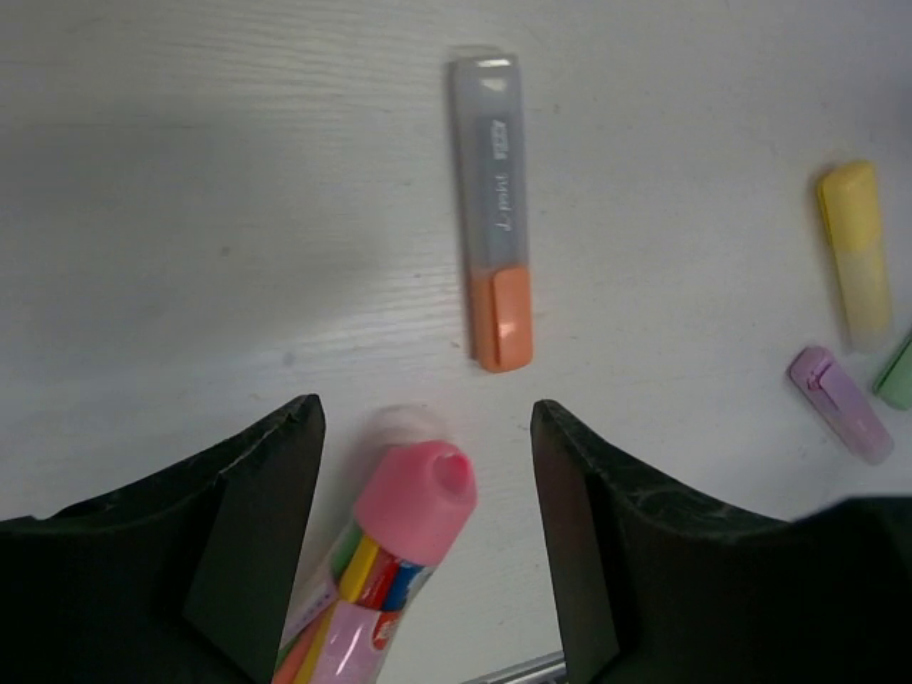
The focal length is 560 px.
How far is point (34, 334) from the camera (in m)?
0.177
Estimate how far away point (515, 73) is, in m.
0.196
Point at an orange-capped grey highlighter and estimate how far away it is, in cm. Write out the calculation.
Location: (492, 214)
Endpoints: (483, 55), (502, 372)
Size in pixels = √((502 - 483)² + (372 - 55)²) = 318 px
Real size ≈ 11.6 cm
Distance = focal length · real size / size in pixels = 560 · 11.6 / 318 = 20.4 cm
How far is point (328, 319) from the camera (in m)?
0.210
